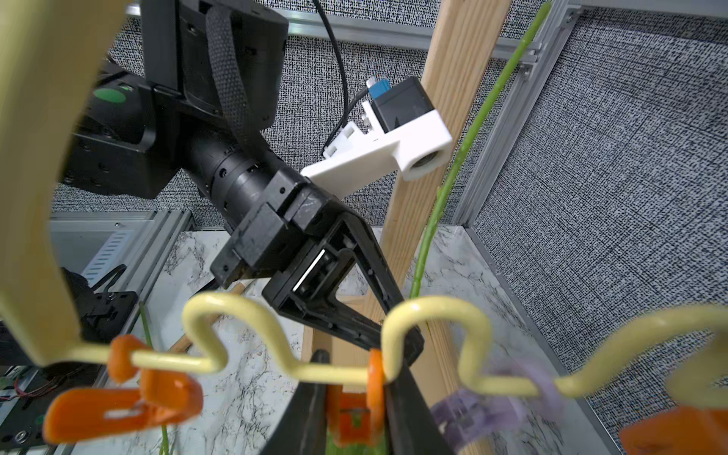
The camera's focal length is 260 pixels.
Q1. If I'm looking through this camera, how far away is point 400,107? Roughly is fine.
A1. approx. 14 centimetres

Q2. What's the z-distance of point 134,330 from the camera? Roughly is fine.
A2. approx. 42 centimetres

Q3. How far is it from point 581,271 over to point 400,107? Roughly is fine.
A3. approx. 50 centimetres

